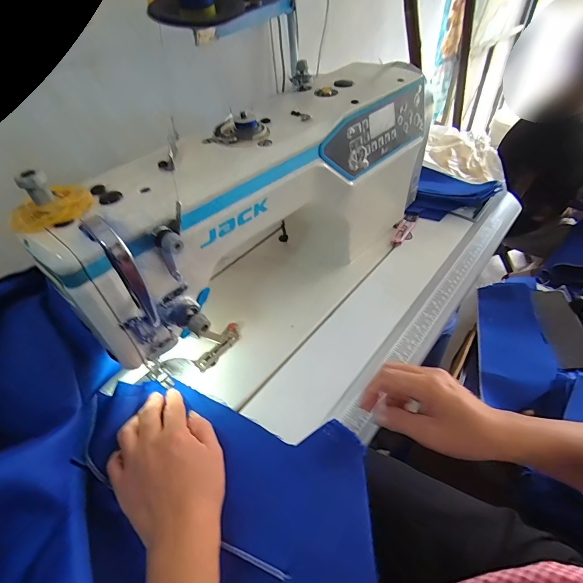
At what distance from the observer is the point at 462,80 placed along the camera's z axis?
1.142 meters

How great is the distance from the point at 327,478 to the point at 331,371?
0.182 m

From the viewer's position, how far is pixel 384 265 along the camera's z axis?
534 millimetres

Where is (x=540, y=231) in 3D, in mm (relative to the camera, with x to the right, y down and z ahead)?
(870, -209, 1191)

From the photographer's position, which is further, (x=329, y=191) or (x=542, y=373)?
(x=542, y=373)

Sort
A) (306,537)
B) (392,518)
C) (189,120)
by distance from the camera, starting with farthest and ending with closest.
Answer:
(189,120)
(392,518)
(306,537)

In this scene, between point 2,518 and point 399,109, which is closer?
point 2,518

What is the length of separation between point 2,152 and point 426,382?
708mm

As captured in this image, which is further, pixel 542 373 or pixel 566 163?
pixel 566 163

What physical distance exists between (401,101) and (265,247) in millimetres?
279

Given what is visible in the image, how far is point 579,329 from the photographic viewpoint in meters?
0.655

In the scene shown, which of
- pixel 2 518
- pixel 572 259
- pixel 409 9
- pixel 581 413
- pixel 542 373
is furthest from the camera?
pixel 572 259

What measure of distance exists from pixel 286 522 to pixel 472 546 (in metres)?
0.267

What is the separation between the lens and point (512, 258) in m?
1.480

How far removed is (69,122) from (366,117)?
0.507 meters

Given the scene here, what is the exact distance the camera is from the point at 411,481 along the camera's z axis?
1.549ft

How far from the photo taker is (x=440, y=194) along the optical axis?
0.605 m

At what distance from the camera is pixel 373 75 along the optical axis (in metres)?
0.413

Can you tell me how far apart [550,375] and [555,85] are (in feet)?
4.147

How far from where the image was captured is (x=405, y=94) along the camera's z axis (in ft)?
1.352

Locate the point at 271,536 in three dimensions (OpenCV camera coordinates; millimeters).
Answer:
(-17, 207, 303)

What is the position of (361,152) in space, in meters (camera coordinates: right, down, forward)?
(0.079, -0.155, 0.390)

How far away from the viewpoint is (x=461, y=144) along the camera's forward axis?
0.981m
